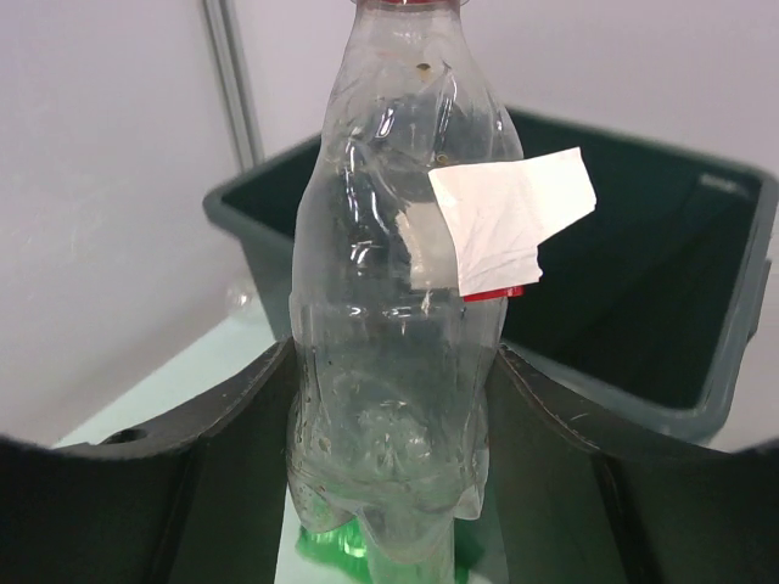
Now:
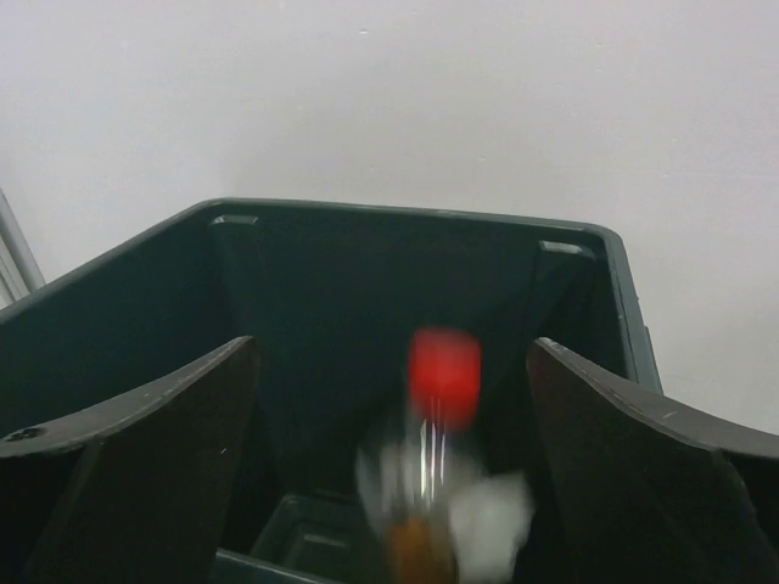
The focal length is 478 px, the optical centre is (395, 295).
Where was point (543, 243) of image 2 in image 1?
[702, 177]
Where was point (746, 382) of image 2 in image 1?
out of view
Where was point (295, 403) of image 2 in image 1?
hidden
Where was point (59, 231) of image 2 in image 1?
[285, 98]
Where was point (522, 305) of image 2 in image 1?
[666, 229]
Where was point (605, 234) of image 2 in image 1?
[765, 179]
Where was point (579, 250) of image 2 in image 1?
[735, 188]
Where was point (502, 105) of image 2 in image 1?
[703, 42]
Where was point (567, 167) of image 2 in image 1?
[750, 110]
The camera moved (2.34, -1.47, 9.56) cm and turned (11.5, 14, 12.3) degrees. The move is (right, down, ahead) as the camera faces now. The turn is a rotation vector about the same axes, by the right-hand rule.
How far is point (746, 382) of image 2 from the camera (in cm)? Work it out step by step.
Same point in image 1: out of view, so can't triangulate
Estimated depth ≈ 34.3 cm
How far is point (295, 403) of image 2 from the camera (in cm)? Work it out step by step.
Same point in image 1: hidden, so can't triangulate
Estimated depth ≈ 46.6 cm
